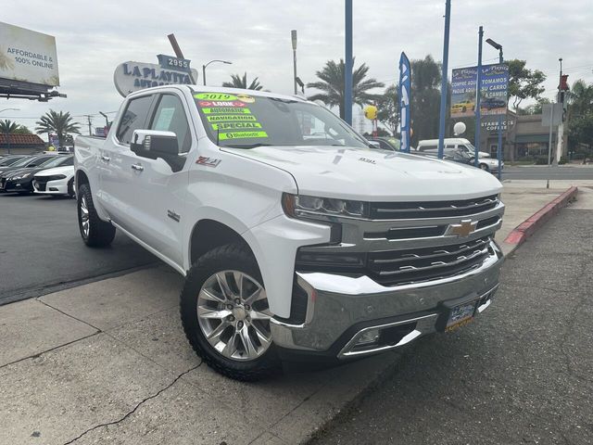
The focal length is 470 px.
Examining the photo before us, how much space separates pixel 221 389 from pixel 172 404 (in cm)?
30

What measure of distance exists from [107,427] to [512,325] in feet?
10.3

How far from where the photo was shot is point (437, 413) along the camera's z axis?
105 inches

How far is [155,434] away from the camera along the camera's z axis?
94.9 inches

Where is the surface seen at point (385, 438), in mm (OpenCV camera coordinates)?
(469, 1129, 2465)

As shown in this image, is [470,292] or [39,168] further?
[39,168]

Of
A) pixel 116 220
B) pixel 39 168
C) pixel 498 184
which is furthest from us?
pixel 39 168

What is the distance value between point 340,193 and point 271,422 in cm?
129

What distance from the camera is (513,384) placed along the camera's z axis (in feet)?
9.82

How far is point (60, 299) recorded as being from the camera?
13.9ft

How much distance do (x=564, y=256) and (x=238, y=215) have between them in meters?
5.28

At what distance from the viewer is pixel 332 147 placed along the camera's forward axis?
3.58 m

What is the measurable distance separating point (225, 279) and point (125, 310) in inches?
64.7

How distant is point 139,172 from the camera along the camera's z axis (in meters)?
4.05

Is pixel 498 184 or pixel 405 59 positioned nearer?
pixel 498 184

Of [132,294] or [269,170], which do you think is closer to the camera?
[269,170]

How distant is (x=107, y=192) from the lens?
195 inches

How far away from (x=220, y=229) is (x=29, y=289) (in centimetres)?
263

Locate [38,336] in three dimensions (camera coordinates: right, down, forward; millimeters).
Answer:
(-1908, 839, 3477)

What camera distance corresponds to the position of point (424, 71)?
43.5 m

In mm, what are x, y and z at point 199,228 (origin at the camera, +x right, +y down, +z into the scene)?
(-649, 40, 3150)

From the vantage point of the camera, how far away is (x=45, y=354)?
3.19m

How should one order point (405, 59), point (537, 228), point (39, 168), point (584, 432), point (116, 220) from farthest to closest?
1. point (39, 168)
2. point (405, 59)
3. point (537, 228)
4. point (116, 220)
5. point (584, 432)
